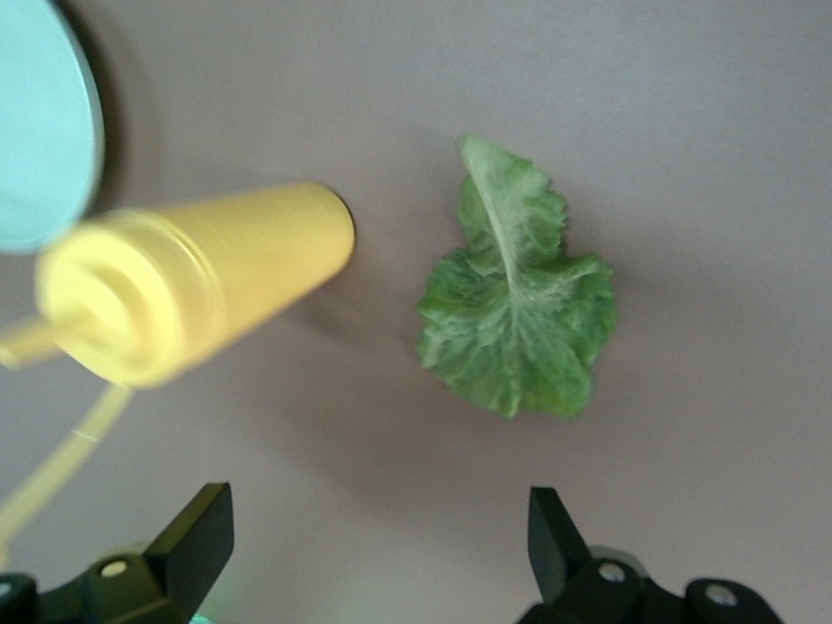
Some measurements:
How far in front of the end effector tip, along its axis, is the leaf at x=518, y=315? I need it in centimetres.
14.0 centimetres
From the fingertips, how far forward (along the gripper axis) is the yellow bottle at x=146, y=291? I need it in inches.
0.7 inches
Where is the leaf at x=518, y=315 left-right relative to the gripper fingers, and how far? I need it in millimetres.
right by 71 millimetres
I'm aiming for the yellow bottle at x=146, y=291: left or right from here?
left
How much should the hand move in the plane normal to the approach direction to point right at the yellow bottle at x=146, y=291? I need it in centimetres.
left by 8.4 centimetres / up by 6.6 centimetres
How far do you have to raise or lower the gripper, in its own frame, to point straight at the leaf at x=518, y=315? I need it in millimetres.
up by 43 millimetres
